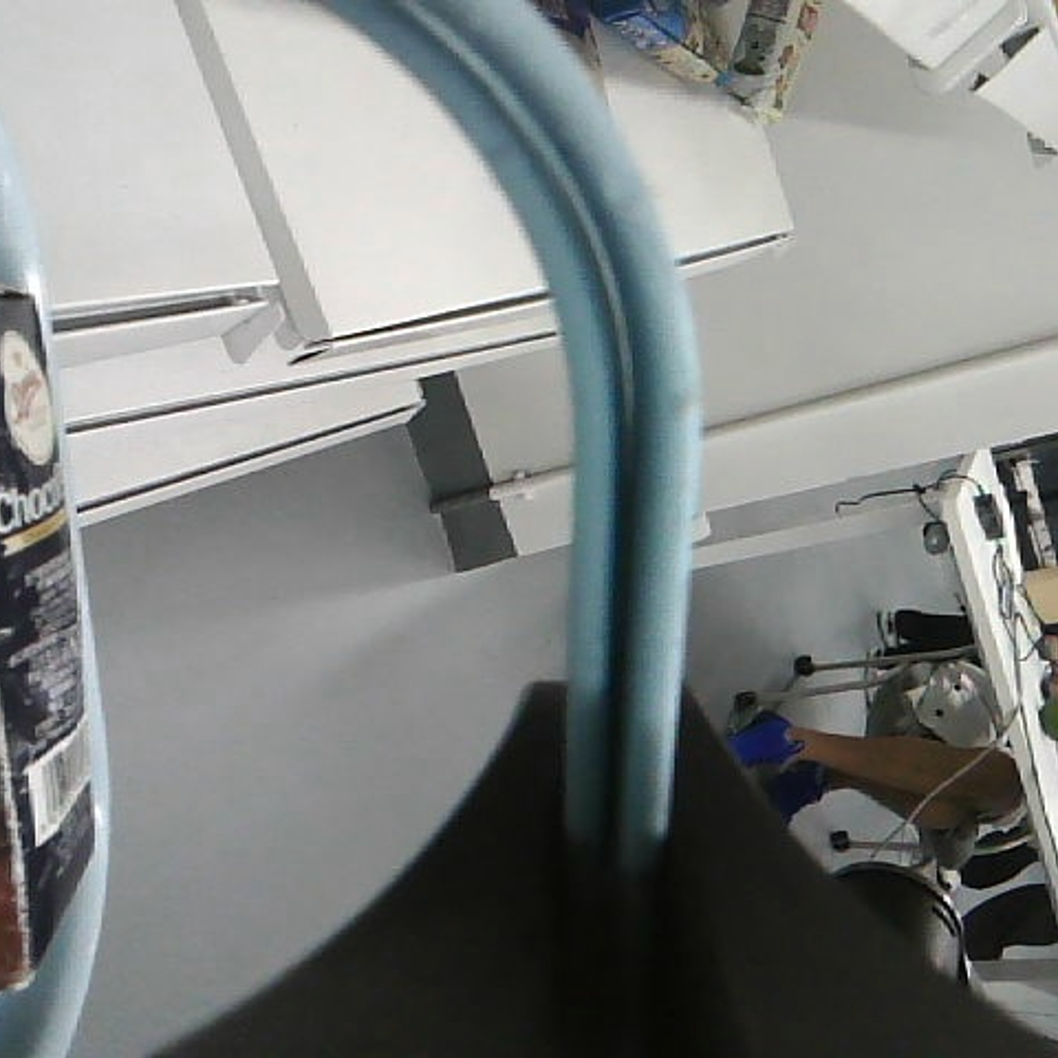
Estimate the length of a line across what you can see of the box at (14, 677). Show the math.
Real size: about 12.0 cm
Edges: (14, 292), (14, 984)
Size in pixels = 984 - 292 = 692 px
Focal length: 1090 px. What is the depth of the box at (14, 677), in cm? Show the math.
Distance = focal length * real size / size in pixels = 1090 * 12.0 / 692 = 18.9 cm
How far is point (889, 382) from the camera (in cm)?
132.1
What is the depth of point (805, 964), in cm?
6.5
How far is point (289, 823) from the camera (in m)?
1.252
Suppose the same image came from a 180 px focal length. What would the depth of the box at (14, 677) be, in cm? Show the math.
Distance = focal length * real size / size in pixels = 180 * 12.0 / 692 = 3.1 cm
